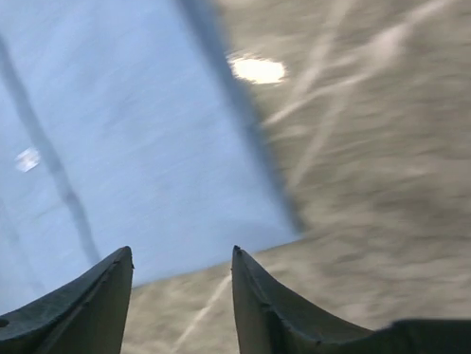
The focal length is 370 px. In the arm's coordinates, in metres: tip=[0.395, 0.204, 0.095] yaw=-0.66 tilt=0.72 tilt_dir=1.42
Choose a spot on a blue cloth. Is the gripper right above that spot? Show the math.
Blue cloth: pixel (68, 123)
Spot straight below the gripper: (232, 216)
Offset right in the image ~ -0.097 m
Offset up in the image ~ 0.050 m
Image right, in the arm's axes = (cos(yaw), sin(yaw)) = (cos(-0.66), sin(-0.66)) = (0.790, -0.613)
Image up, in the arm's axes = (-sin(yaw), cos(yaw)) = (0.613, 0.790)
Move = offset right * image right + offset up * image up = -0.097 * (0.790, -0.613) + 0.050 * (0.613, 0.790) = (-0.046, 0.099) m
Goal = tip + move = (0.395, 0.204) + (-0.046, 0.099) = (0.349, 0.303) m
Distance to move = sqrt((-0.046)**2 + 0.099**2) = 0.109 m
Lined up (within 0.02 m)? 0.109 >= 0.02, so no
